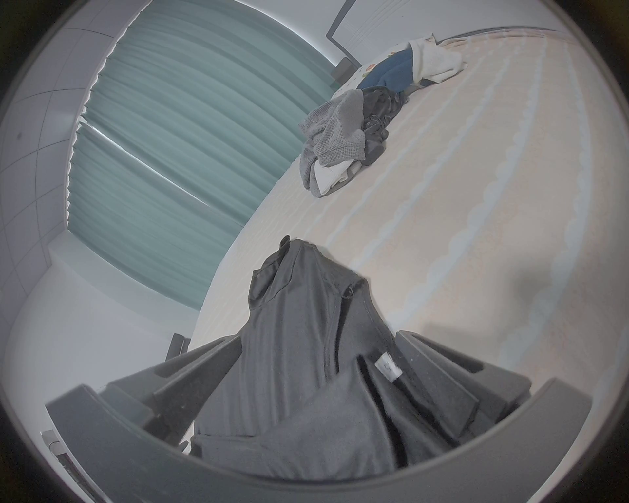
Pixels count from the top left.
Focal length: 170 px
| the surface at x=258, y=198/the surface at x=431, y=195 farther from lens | the surface at x=258, y=198 |
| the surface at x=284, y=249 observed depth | 33 cm |
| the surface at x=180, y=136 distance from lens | 105 cm |
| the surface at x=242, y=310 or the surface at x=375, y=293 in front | the surface at x=375, y=293 |
